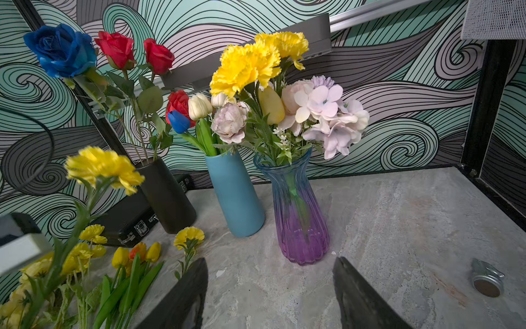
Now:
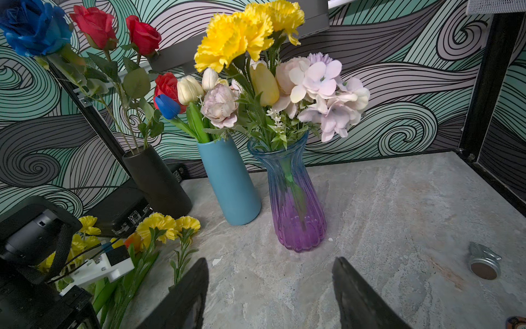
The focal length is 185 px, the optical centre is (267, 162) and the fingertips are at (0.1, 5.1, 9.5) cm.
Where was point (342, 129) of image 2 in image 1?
[343, 148]
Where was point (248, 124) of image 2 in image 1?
[255, 140]
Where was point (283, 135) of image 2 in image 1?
[288, 152]
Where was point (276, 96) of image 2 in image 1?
[281, 115]
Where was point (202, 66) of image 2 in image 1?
[216, 92]
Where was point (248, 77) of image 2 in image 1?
[257, 99]
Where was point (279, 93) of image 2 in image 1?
[285, 112]
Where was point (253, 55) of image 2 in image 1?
[262, 82]
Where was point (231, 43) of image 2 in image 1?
[243, 74]
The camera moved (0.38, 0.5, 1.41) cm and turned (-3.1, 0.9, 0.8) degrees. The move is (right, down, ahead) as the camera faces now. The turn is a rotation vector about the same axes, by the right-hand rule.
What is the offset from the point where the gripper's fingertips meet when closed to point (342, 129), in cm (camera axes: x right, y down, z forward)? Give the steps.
Match in image 1: (343, 148)
Lens distortion: small
With the camera's turn undone = (343, 148) rotated by (3.1, -0.9, -0.8) degrees = (340, 137)
Shift in y = 137 - 129 = 8 px, too small to triangulate
Estimated depth ~ 20.2 cm
Right of the camera ~ 8.1 cm
Down from the camera ~ -3.4 cm
Offset = (right, down, depth) - fingertips = (8.1, -3.4, 20.2) - (0.1, 5.1, 9.5) = (8.0, -8.5, 10.7) cm
If I closed now, would that point be between the fingertips? no
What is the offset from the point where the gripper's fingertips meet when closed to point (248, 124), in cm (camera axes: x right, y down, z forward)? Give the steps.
Match in image 1: (255, 140)
Lens distortion: small
With the camera's turn undone = (255, 140) rotated by (3.1, -0.9, -0.8) degrees = (252, 130)
Shift in y = 130 - 124 = 6 px, too small to triangulate
Estimated depth ~ 28.8 cm
Right of the camera ~ -3.0 cm
Down from the camera ~ -5.6 cm
Offset = (right, down, depth) - fingertips = (-3.0, -5.6, 28.8) - (0.1, 5.1, 9.5) = (-3.1, -10.7, 19.3) cm
If I closed now, would that point be between the fingertips? no
